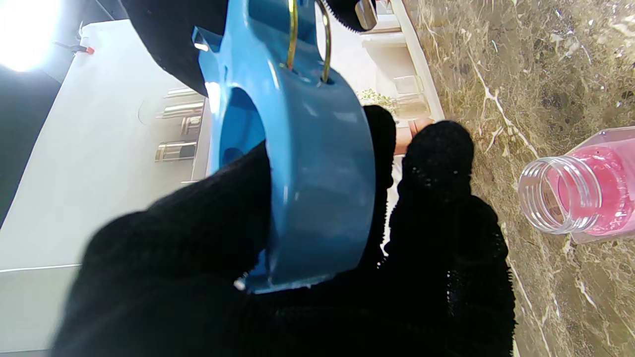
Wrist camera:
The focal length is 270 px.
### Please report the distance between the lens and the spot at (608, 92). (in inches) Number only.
9.6

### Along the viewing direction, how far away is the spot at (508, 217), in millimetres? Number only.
420

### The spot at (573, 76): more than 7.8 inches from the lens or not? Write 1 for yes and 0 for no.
1

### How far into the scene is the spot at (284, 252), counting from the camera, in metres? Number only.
0.084

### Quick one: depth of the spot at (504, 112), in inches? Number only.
15.7

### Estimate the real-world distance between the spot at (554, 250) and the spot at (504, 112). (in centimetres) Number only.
20.0

